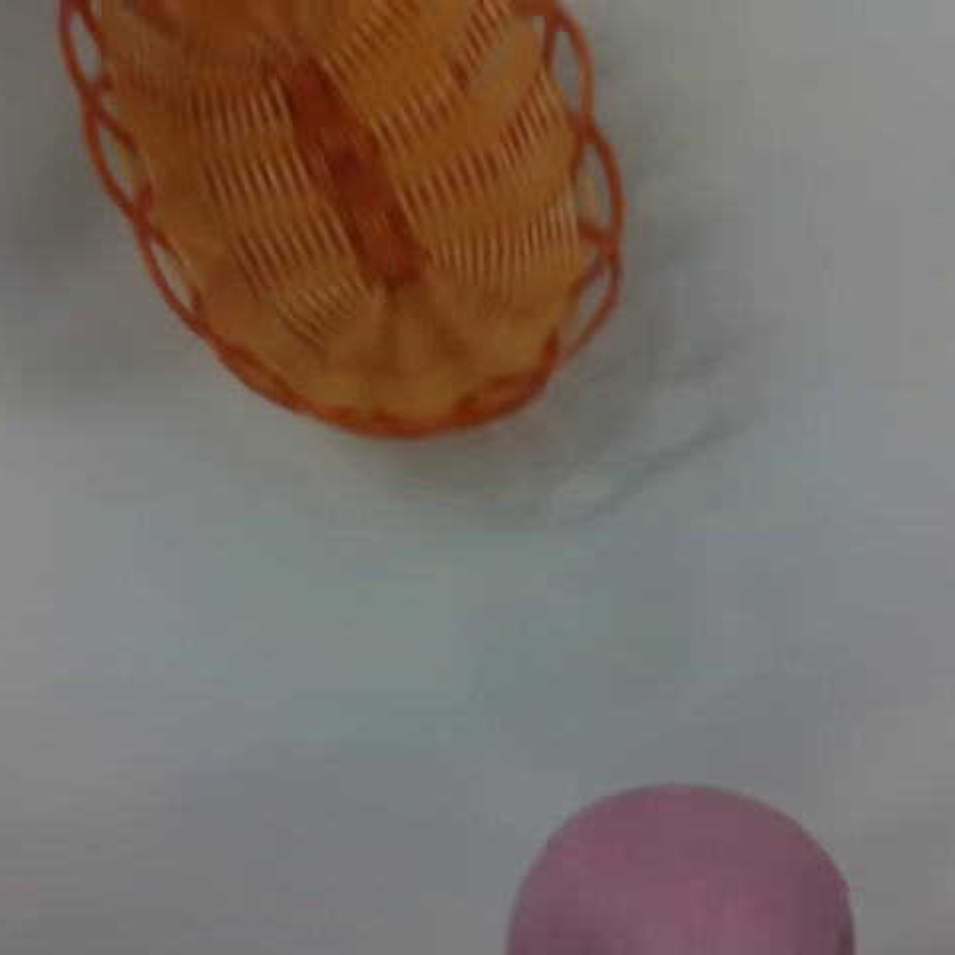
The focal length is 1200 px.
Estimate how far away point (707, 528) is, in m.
0.319
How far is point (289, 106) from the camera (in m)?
0.329
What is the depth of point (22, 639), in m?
0.310
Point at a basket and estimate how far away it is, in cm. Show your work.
Position in the image: (355, 184)
Edges: (130, 218), (621, 218)
Size in pixels = 621 − 130 = 491 px
True size ≈ 13.5 cm
Depth = focal length × true size ÷ size in pixels = 1200 × 13.5 ÷ 491 = 33.0 cm
